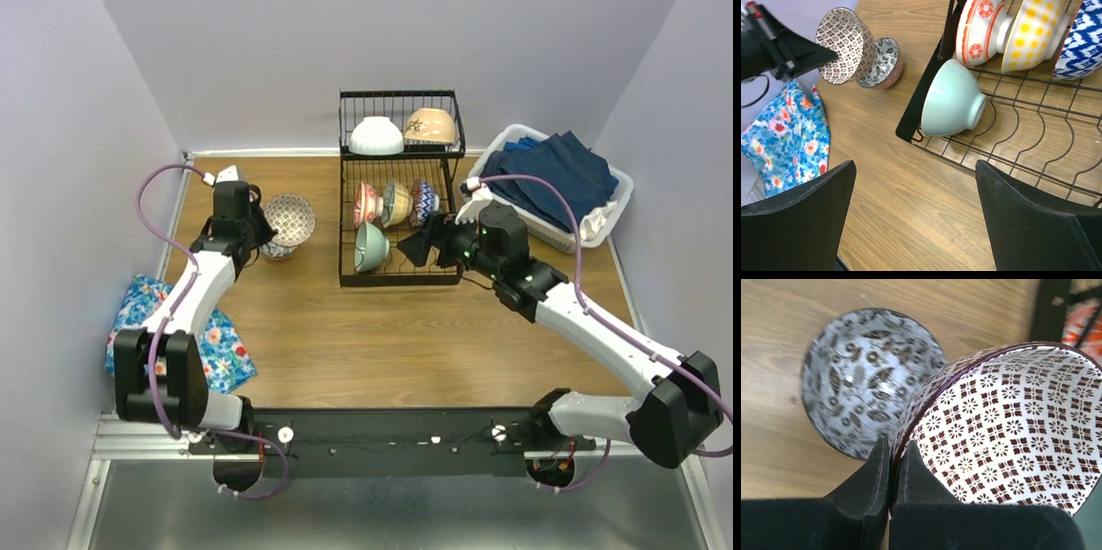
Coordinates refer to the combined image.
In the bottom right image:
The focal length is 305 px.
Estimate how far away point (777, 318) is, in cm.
25.9
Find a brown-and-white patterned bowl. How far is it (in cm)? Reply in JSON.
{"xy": [1019, 428], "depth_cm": 16.9}
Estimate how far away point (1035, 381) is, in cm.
15.3
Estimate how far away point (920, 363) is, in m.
0.268
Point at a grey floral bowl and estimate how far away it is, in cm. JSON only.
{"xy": [867, 378], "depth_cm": 27.6}
